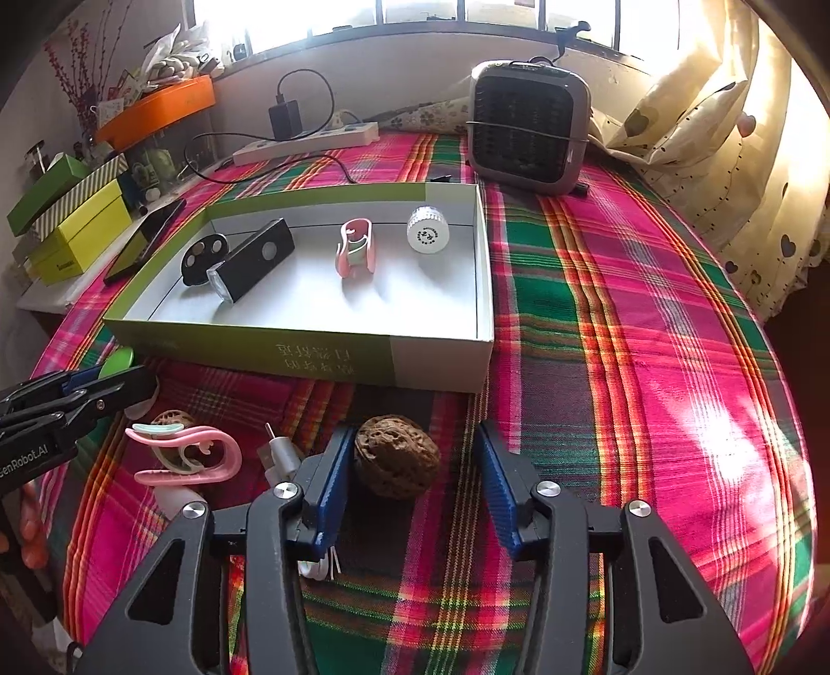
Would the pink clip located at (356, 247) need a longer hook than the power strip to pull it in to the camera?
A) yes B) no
B

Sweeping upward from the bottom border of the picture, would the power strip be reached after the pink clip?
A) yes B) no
A

